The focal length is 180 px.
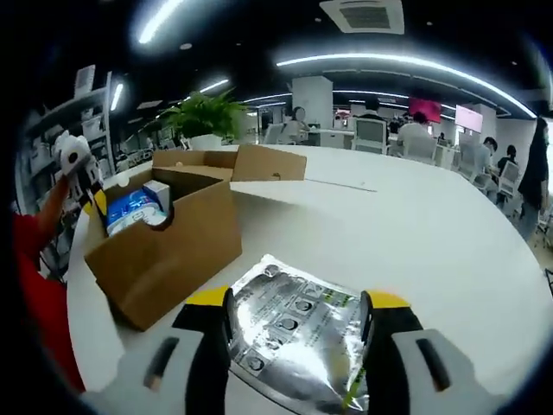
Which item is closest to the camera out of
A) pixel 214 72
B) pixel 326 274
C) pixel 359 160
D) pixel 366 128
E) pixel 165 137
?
pixel 326 274

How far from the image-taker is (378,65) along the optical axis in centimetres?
278.1

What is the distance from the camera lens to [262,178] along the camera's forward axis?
0.21 m

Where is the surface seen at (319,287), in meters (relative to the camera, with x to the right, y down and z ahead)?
(0.027, 0.074, 0.164)

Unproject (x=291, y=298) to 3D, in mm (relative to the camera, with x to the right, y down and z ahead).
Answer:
(1, 80, 153)

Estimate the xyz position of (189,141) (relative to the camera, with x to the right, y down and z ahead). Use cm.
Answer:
(-45.4, -31.1, 68.4)

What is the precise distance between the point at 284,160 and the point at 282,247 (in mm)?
113

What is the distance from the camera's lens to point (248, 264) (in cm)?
19.6

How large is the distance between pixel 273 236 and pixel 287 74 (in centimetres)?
505.8

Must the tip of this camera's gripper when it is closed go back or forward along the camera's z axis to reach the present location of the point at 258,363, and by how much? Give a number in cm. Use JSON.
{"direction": "back", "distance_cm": 3.2}

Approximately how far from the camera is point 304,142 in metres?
3.31

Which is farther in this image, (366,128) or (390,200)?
(366,128)

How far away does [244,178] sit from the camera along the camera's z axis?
0.607ft

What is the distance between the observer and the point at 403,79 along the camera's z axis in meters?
3.07

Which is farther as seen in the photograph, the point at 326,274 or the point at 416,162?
the point at 416,162

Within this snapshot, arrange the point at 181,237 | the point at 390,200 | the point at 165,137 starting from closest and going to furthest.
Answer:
the point at 181,237
the point at 390,200
the point at 165,137

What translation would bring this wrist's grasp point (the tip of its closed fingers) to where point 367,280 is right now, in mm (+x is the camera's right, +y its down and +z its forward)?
(68, 17, 39)

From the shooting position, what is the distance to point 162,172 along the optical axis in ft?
0.89

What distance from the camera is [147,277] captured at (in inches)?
4.24

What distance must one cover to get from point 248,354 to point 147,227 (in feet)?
0.40

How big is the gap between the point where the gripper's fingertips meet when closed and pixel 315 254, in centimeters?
8.3

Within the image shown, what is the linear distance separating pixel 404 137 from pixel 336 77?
329.1 cm

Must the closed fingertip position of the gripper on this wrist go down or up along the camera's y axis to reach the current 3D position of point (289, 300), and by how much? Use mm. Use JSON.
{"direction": "down", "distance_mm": 26}

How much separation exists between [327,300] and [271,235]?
0.12 metres

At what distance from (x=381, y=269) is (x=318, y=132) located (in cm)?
333.8

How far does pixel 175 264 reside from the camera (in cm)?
13.3

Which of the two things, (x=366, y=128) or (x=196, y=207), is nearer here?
(x=196, y=207)
